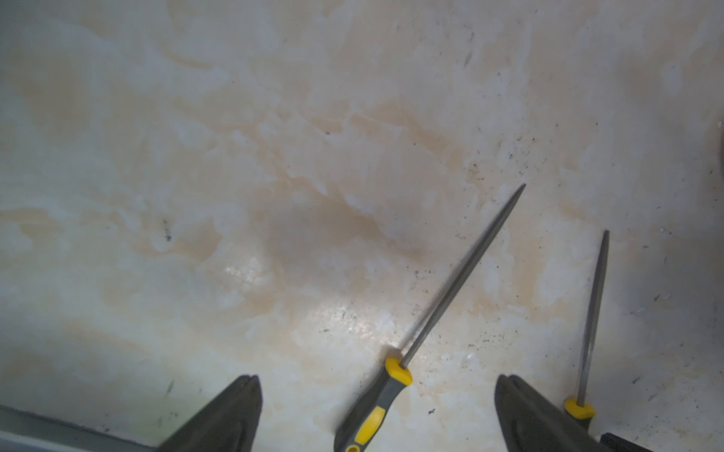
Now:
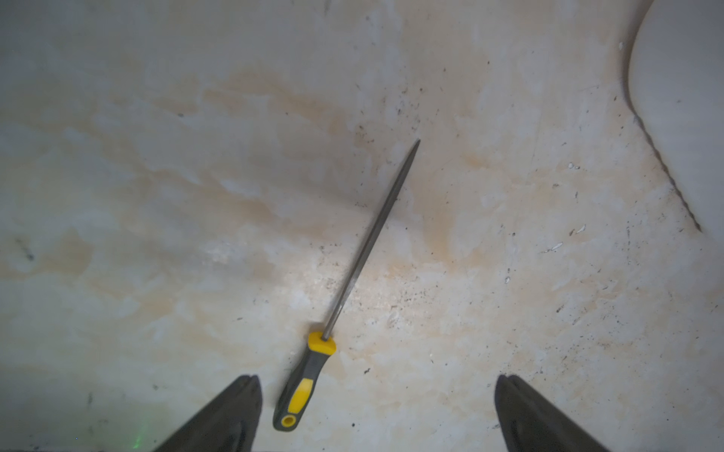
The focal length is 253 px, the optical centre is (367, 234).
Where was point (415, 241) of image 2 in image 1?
[503, 281]
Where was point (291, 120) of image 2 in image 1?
[416, 150]
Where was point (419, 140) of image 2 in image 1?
[524, 184]
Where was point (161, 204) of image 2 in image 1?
[289, 207]
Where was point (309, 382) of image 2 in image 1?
[381, 411]
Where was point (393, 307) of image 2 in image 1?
[470, 346]
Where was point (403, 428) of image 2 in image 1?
out of view
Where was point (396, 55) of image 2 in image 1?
[516, 106]
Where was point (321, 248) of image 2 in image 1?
[416, 272]
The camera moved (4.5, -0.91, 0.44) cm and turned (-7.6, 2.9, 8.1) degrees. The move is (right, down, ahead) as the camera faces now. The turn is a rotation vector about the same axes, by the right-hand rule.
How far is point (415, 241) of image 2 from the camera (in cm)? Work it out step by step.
In image 1: (503, 281)
Lens distortion: small
Without the rotation = (503, 281) rotated by (7.6, -2.9, -8.1) degrees = (488, 228)
Disparity in x = 488 - 415 = 73 px
Pixels from centre = 488 - 367 = 121 px
Depth = (focal length × move right - pixels from centre × move ahead) / disparity = (253 × 4.5 - 121 × 0.44) / 73 = (1138.5 - 53.24) / 73 = 1085.26 / 73 = 14.9 cm
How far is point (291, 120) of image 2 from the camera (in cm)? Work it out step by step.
In image 1: (416, 150)
Lens distortion: small
Without the rotation = (416, 150) rotated by (7.6, -2.9, -8.1) degrees = (390, 106)
Disparity in x = 390 - 291 = 99 px
Pixels from centre = 390 - 367 = 23 px
Depth = (focal length × move right - pixels from centre × move ahead) / disparity = (253 × 4.5 - 23 × 0.44) / 99 = (1138.5 - 10.12) / 99 = 1128.38 / 99 = 11.4 cm
